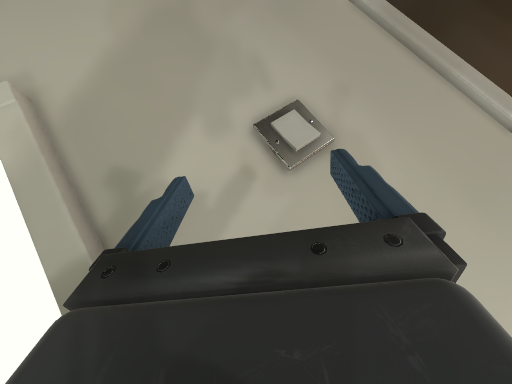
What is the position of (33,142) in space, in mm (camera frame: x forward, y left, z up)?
(229, 262, 58)

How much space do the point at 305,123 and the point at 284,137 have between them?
0.039 meters

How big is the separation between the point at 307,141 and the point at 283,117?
0.171 ft

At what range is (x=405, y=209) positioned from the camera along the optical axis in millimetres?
80

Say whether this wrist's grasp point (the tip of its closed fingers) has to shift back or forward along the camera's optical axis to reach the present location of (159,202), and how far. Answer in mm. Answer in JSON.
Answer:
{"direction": "back", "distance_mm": 28}

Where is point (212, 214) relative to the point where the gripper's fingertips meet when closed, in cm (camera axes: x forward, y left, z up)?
(9.2, 5.5, -4.2)

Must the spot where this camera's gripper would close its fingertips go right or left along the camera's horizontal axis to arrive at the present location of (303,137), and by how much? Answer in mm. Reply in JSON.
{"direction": "right", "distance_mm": 64}

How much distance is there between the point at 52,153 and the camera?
0.805 ft

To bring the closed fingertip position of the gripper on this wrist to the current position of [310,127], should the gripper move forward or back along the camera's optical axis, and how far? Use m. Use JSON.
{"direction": "forward", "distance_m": 0.119}

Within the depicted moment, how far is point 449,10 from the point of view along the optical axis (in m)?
1.058

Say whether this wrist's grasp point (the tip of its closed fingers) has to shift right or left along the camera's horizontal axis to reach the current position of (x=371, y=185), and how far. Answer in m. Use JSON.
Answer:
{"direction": "right", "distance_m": 0.057}

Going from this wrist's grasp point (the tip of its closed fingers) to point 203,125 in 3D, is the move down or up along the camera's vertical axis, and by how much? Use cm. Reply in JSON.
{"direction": "up", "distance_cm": 8.4}

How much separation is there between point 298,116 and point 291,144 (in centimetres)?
5.1

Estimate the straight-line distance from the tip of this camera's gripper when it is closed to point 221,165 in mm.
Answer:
126

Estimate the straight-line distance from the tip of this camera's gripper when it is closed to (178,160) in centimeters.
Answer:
15.8

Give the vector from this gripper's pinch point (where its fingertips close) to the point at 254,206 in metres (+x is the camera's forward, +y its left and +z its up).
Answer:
(0.098, 0.003, -0.032)

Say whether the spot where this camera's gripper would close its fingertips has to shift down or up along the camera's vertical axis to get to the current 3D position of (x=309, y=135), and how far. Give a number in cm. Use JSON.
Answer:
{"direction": "up", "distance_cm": 6.3}

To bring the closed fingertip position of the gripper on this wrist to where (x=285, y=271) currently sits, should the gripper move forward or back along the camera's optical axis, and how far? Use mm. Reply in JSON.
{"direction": "back", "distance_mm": 98}

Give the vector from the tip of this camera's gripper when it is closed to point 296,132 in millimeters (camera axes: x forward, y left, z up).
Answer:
(116, -55, 69)

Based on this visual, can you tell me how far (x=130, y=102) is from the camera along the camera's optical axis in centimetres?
29.0
